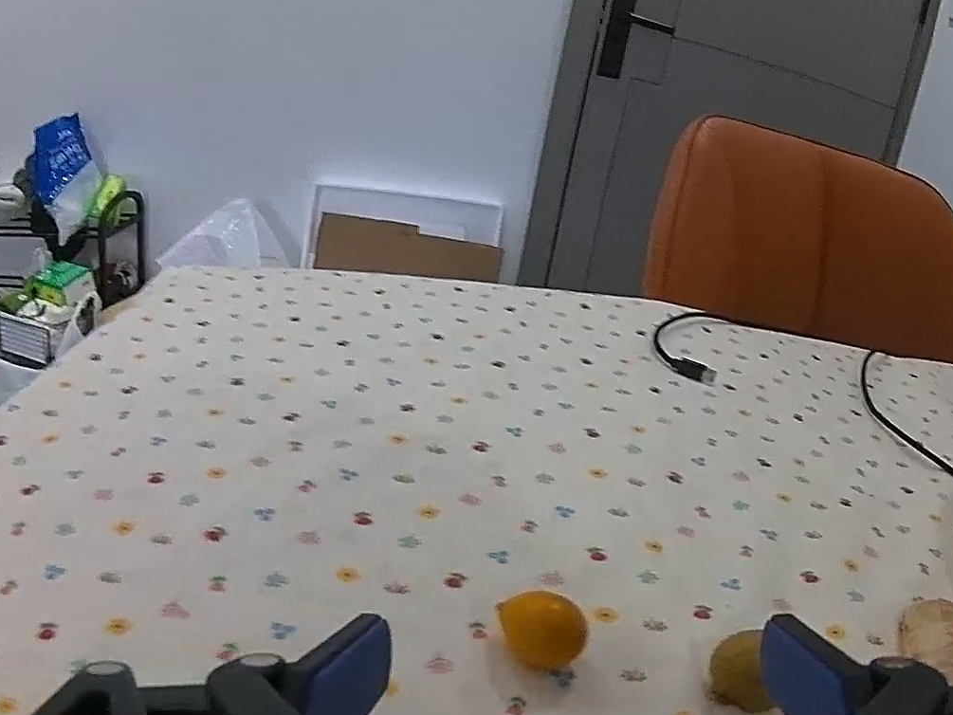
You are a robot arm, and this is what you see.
The breadth of the small round yellow-brown fruit located at (541, 622) is about 2.5 cm.
The camera is separated from the small round yellow-brown fruit located at (541, 622) by 19.9 cm.
